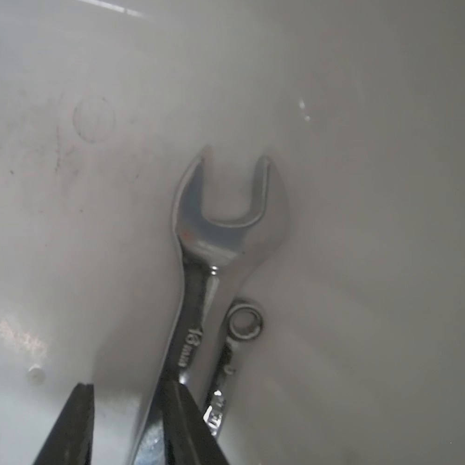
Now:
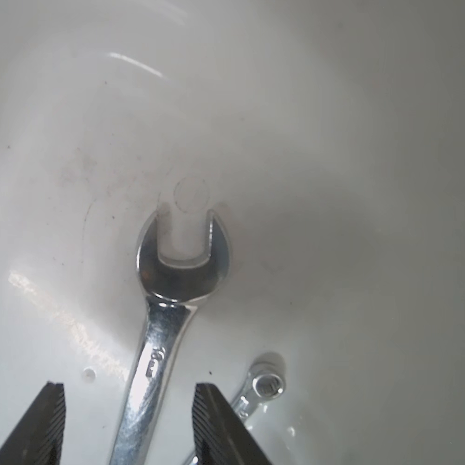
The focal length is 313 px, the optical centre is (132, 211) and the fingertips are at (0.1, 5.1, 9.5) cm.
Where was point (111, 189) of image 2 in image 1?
[0, 139]
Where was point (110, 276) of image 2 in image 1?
[28, 245]
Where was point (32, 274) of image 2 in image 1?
out of view
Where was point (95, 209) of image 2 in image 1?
out of view
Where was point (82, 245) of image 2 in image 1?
out of view
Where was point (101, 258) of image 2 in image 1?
[9, 227]
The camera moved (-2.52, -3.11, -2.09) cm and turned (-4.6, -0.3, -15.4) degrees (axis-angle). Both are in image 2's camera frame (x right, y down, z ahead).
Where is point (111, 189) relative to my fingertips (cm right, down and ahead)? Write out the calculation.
In image 1: (0, 139)
Lens distortion: small
With the camera's turn undone = (0, 139) rotated by (4.6, 0.3, 15.4) degrees = (26, 79)
Disparity in y = 79 - 189 = -110 px
Pixels from centre = 79 - 211 = -132 px
Depth = (focal length * move down - pixels from centre * move ahead) / disparity = (313 * (-3.11) - (-132) * (-2.09)) / (-110) = (-973.43 - 275.88) / (-110) = -1249.31 / (-110) = 11.4 cm
Right of the camera = (x - centre x) * depth / focal length = (111 - 132) * 11.4 / 313 = -0.8 cm
Down from the camera = (y - centre y) * depth / focal length = (189 - 211) * 11.4 / 313 = -0.8 cm
Offset = (right, down, depth) - fingertips = (-0.8, -0.8, 11.4) - (0.1, 5.1, 9.5) = (-0.9, -5.9, 1.9) cm
Is that point where the fingertips would close? no
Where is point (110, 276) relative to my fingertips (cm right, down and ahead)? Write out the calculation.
In image 1: (28, 245)
Lens distortion: small
With the camera's turn undone = (28, 245) rotated by (4.6, 0.3, 15.4) degrees = (28, 192)
Disparity in y = 192 - 276 = -84 px
Pixels from centre = 192 - 211 = -19 px
Depth = (focal length * move down - pixels from centre * move ahead) / disparity = (313 * (-3.11) - (-19) * (-2.09)) / (-84) = (-973.43 - 39.71) / (-84) = -1013.14 / (-84) = 12.1 cm
Right of the camera ≈ -0.8 cm
Down from the camera ≈ 2.3 cm
Offset = (right, down, depth) - fingertips = (-0.8, 2.3, 12.1) - (0.1, 5.1, 9.5) = (-0.9, -2.8, 2.6) cm
Is that point where the fingertips would close? no
